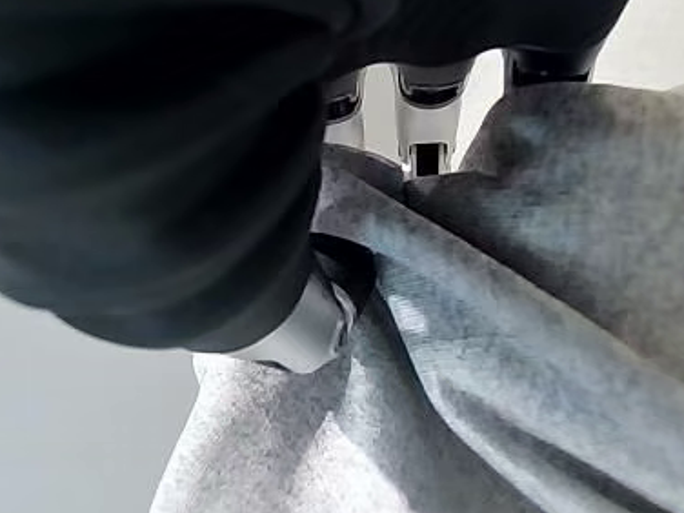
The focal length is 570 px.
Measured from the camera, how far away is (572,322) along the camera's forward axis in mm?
102

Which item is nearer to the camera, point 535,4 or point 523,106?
point 535,4

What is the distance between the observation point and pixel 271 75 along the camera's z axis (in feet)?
0.20

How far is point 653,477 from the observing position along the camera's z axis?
0.10 meters

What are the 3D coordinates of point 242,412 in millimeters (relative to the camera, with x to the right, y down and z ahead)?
(-19, 30, 112)

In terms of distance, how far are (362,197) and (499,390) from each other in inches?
1.71

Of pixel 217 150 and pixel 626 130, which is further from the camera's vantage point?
pixel 626 130

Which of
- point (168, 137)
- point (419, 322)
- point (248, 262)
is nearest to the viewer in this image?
point (168, 137)

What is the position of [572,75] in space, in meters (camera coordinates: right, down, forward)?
(0.048, -0.037, 0.116)

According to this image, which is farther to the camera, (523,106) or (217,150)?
(523,106)

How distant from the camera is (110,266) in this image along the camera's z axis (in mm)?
63

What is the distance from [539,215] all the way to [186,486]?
0.09 meters

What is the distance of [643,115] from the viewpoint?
11.5 cm

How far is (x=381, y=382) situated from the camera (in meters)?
0.11

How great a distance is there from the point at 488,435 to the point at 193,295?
0.201 feet

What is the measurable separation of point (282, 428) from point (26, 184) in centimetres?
7.4

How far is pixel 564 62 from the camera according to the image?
110 millimetres

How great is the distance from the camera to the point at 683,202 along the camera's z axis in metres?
0.11

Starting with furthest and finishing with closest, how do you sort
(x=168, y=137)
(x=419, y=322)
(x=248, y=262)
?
(x=419, y=322), (x=248, y=262), (x=168, y=137)

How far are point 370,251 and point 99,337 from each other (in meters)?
0.05

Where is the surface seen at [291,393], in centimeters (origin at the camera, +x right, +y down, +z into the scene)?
(-1.0, 2.6, 11.2)

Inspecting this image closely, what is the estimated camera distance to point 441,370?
0.340 feet

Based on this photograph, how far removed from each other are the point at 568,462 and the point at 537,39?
0.248ft
